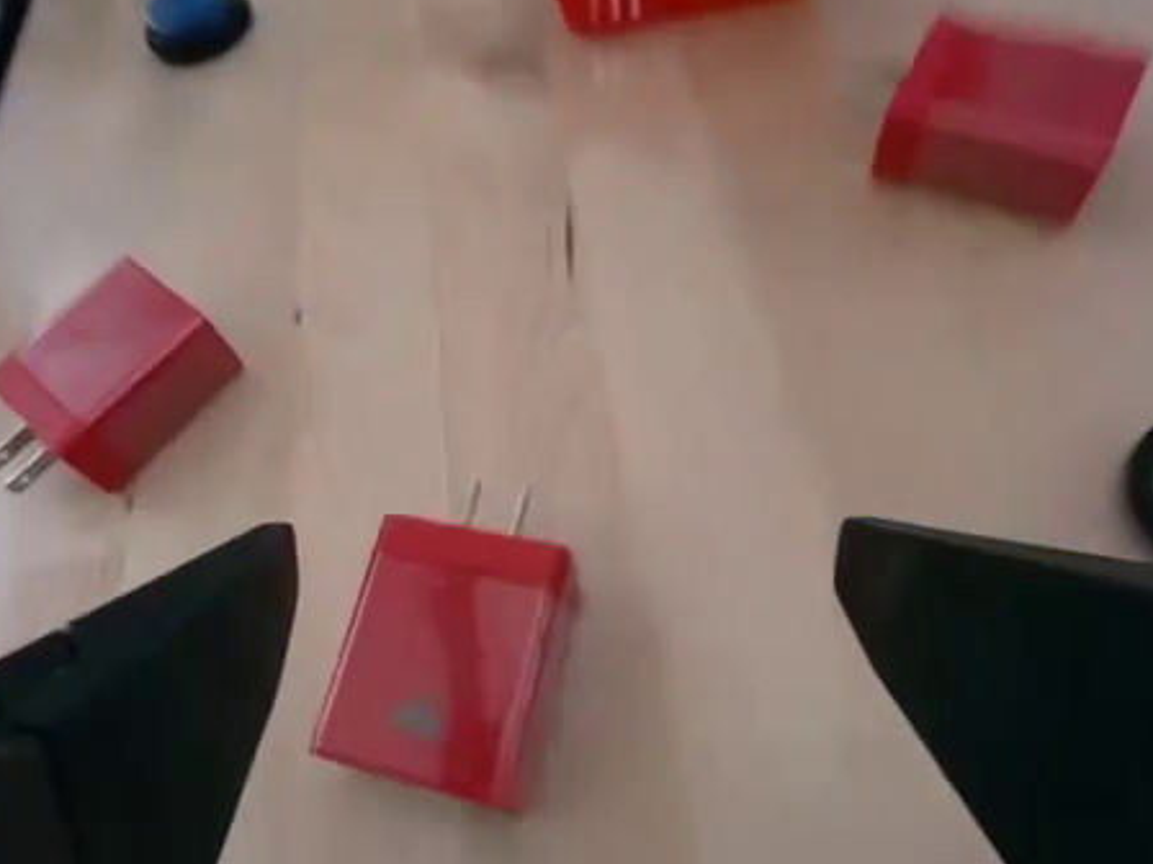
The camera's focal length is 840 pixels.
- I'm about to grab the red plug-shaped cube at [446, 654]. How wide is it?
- 4.3 centimetres
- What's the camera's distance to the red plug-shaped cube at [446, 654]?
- 17.7 centimetres
